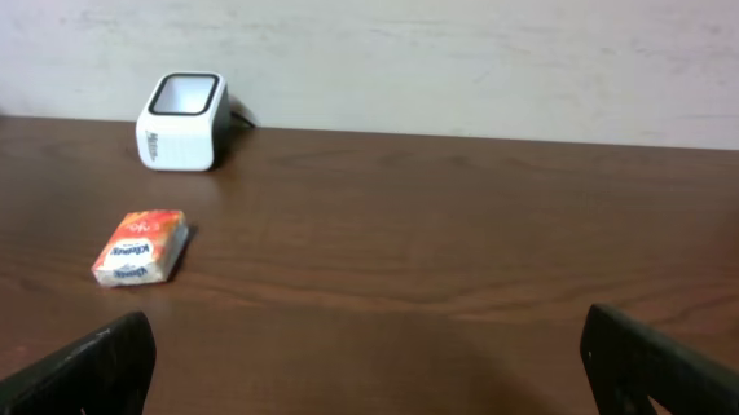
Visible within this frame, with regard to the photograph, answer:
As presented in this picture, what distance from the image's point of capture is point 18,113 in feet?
2.046

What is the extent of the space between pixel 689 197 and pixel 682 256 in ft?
0.436

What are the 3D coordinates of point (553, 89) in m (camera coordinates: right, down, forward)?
(0.247, -0.158, 0.562)

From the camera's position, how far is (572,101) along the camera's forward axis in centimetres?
56.9

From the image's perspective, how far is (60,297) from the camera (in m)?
0.320

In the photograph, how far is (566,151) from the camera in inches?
22.52

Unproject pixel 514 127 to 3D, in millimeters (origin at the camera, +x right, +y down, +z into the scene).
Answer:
(205, -114, 594)

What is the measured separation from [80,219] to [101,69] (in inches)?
11.25

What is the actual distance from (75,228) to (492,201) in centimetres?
42.1

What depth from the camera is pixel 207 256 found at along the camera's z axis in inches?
14.43

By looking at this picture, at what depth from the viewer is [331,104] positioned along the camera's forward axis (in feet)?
1.933

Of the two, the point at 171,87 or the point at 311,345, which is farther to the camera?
the point at 171,87

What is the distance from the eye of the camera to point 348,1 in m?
0.516

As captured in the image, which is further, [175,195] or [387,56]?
[387,56]

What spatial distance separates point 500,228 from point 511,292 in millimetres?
90

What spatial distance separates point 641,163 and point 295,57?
0.476 meters

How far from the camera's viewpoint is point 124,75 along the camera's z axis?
58.2 centimetres

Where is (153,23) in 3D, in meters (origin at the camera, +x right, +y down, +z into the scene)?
(-0.287, -0.244, 0.542)

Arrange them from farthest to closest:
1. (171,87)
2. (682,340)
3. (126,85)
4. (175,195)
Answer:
(126,85), (171,87), (175,195), (682,340)

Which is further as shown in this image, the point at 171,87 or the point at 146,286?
the point at 171,87

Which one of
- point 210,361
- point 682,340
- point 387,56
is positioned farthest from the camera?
point 387,56

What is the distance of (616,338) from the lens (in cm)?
8.4

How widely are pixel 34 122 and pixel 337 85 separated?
1.494 feet
